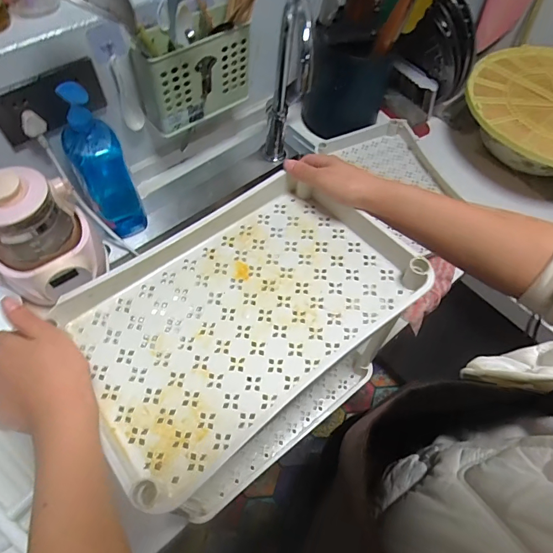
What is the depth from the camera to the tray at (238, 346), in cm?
43.3
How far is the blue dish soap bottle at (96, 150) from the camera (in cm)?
70.9
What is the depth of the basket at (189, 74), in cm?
76.3
